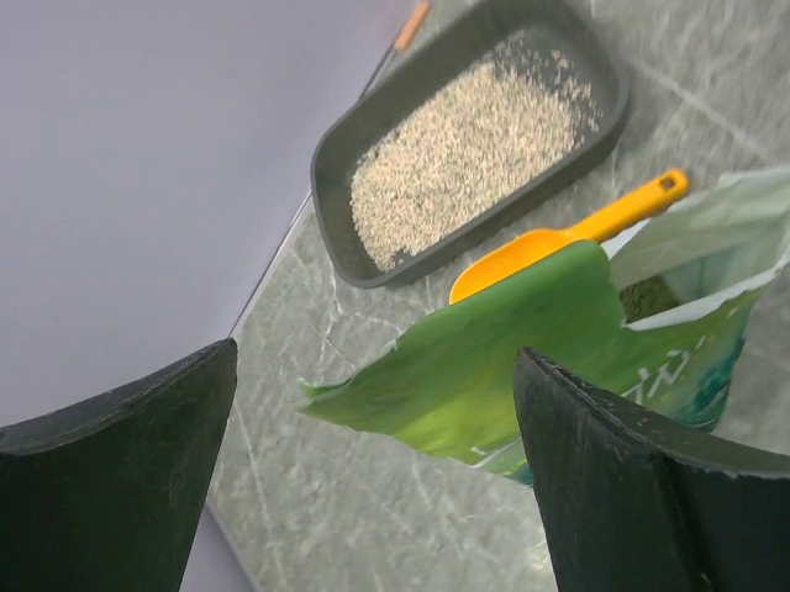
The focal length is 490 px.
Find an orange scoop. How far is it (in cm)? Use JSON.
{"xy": [668, 188], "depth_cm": 42.1}
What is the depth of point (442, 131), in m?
0.588
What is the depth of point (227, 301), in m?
0.746
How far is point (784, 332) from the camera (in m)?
0.357
